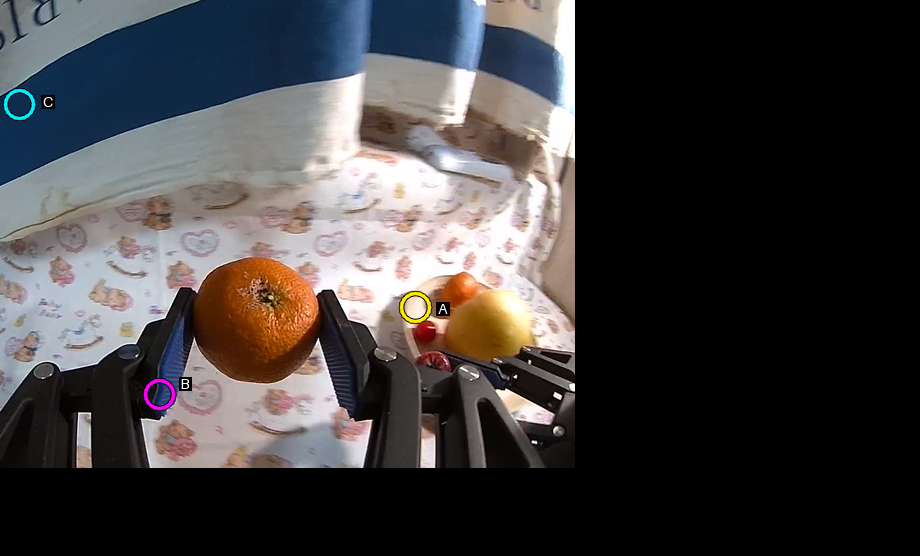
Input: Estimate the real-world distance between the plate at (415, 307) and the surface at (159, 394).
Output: roughly 0.297 m
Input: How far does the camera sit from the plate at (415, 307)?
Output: roughly 0.301 m
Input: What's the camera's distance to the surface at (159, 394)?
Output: roughly 0.064 m
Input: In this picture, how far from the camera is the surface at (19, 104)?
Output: roughly 0.123 m
